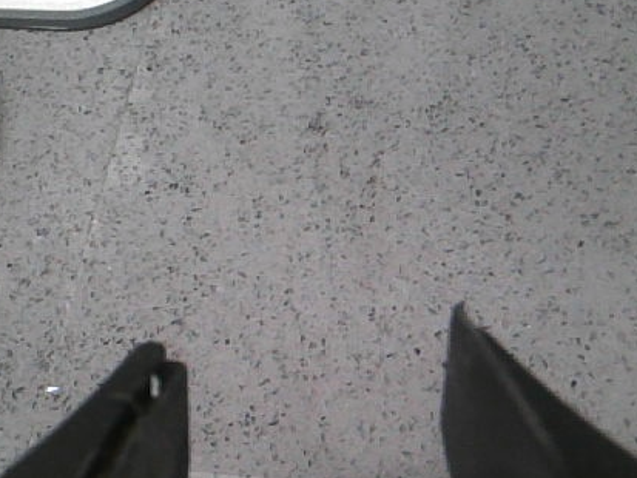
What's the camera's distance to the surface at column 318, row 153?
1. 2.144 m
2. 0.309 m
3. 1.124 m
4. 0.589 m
2.
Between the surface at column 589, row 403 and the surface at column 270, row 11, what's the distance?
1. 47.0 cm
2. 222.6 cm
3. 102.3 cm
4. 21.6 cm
4.
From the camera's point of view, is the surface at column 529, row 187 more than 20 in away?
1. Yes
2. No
2.
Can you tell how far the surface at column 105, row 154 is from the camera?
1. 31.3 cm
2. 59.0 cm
1.
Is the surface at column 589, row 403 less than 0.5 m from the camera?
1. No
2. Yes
2.
